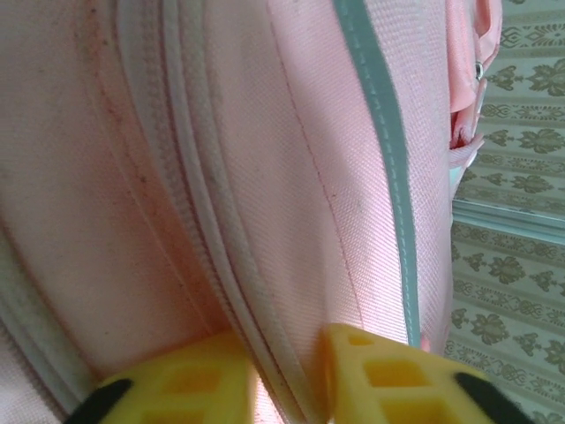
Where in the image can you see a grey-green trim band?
(380, 132)

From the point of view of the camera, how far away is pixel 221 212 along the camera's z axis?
0.062 metres

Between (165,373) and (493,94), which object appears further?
(493,94)

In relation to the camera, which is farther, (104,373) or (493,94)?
(493,94)

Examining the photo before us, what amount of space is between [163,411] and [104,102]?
5.5 cm

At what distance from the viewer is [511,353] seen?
0.701m

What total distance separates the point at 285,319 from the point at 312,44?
63 millimetres

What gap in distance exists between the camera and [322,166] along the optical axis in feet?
0.290

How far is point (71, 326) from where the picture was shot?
0.068 metres

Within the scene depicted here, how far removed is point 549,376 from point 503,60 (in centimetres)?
59.9

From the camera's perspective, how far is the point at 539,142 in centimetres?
57.1

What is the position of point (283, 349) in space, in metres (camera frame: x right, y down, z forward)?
(0.000, 0.029, 0.072)

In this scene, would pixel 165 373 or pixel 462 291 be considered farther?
pixel 462 291

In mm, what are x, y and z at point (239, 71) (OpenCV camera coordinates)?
(-8, -26, 63)

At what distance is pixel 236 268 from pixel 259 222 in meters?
0.010

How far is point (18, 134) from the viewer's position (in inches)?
2.38

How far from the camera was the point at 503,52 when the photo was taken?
1.506 ft

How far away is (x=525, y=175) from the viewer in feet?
2.166
